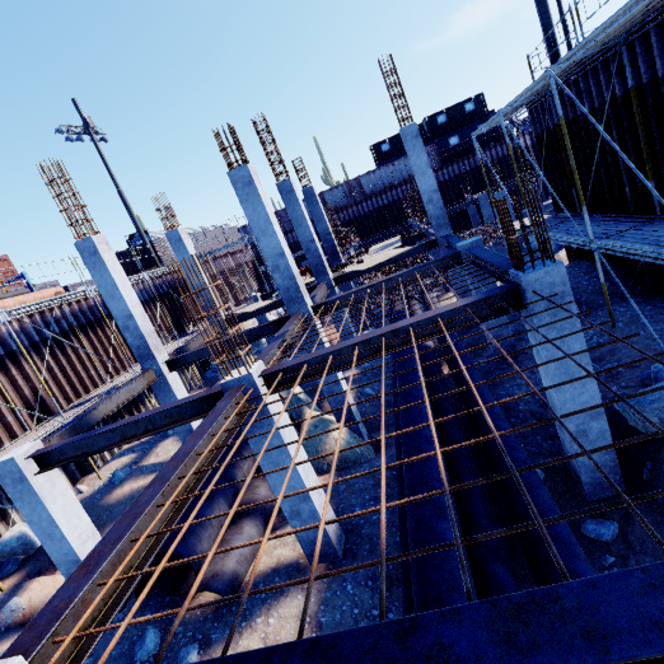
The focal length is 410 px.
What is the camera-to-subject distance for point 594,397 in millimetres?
6134

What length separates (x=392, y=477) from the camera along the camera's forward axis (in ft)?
30.4

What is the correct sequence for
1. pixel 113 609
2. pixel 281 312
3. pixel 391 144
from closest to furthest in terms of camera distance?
pixel 113 609
pixel 281 312
pixel 391 144

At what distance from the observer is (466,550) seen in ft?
17.7

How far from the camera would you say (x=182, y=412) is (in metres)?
7.45

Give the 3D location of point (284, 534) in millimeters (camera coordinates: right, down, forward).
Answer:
(-346, 1500, 3085)

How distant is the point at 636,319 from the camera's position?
9792 millimetres

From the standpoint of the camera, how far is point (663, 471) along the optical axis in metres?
6.05

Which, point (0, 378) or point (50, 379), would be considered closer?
point (0, 378)

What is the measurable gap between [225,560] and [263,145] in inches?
539

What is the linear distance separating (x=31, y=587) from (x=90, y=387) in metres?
8.41

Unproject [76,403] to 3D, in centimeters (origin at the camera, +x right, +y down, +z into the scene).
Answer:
(-989, 275, 1632)

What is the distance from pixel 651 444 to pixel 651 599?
6286mm

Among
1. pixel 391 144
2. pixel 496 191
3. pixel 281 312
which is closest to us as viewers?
pixel 496 191

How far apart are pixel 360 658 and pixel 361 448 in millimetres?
10324

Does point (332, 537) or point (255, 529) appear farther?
point (255, 529)

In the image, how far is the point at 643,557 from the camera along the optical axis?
571 cm

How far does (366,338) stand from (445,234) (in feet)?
33.6

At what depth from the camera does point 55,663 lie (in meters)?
3.00

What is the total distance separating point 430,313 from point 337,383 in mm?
6152

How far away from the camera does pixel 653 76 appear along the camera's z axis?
798cm

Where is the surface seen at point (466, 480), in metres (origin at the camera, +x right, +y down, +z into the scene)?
(2.18, 2.37, 6.55)
